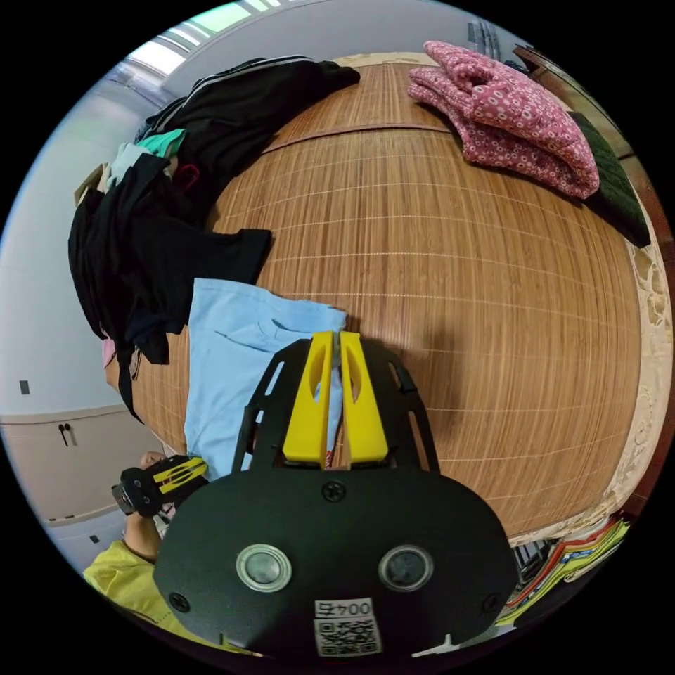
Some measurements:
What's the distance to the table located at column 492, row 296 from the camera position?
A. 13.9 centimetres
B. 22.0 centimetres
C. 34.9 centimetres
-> B
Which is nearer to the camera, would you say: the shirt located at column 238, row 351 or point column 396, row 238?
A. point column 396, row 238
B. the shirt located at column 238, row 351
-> A
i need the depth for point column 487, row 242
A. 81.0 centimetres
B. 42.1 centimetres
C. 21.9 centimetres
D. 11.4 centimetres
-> C
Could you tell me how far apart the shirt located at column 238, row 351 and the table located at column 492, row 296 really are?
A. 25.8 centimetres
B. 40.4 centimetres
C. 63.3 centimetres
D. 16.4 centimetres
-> B
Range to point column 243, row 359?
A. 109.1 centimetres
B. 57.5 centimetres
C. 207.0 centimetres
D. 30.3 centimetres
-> D
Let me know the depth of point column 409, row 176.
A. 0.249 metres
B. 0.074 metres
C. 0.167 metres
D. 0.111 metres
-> A
